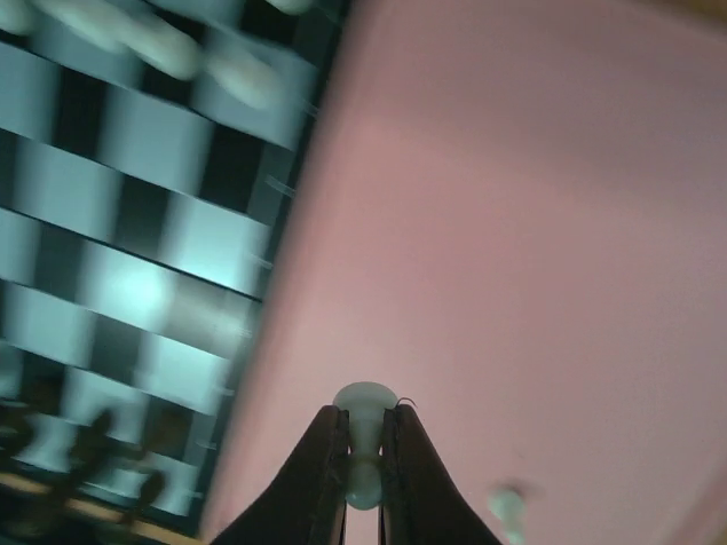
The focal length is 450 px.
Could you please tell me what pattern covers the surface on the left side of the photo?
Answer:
A checkered pattern
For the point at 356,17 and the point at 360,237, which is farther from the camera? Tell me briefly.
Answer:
It's the point at 360,237.
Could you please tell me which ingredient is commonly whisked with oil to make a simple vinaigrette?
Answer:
Vinegar
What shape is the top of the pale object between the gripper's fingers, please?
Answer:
Rounded
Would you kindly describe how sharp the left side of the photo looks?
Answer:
The left side looks blurry and out of focus.
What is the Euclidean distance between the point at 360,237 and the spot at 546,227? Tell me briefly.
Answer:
It comes to 7.6 centimetres.
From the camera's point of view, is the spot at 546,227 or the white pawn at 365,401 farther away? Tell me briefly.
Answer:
the spot at 546,227
